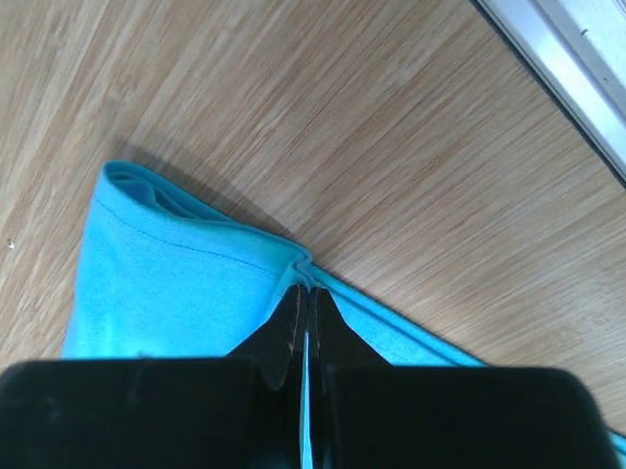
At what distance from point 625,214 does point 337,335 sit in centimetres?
9.9

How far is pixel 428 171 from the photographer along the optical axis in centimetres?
13.1

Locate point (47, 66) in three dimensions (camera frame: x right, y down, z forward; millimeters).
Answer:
(-83, -52, 134)

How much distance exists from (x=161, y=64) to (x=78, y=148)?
47mm

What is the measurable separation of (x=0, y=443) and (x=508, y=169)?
13.0 centimetres

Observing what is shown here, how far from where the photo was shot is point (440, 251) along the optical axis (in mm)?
147

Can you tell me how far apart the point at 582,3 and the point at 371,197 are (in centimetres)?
7.3

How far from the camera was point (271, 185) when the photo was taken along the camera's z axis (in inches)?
5.66

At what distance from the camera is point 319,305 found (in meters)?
0.120

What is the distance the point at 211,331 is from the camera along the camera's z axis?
17.8cm

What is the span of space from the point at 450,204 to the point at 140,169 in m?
0.104

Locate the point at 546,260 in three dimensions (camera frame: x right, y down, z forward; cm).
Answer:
(7.8, 0.9, 14.2)

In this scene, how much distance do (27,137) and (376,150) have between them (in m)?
0.121

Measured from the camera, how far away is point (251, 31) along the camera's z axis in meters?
0.118

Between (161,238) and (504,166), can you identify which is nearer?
(504,166)

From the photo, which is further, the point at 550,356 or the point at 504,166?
the point at 550,356

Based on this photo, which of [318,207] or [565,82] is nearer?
[565,82]

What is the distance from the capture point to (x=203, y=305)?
17.1 centimetres

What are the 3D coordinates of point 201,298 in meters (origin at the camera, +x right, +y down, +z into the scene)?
(-0.044, 0.025, 0.168)

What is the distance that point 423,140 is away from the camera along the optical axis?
126 mm

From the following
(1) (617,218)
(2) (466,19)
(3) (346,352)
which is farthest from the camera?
(1) (617,218)

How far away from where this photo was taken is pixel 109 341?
0.194m

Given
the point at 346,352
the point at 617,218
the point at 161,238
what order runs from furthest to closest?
the point at 161,238
the point at 617,218
the point at 346,352
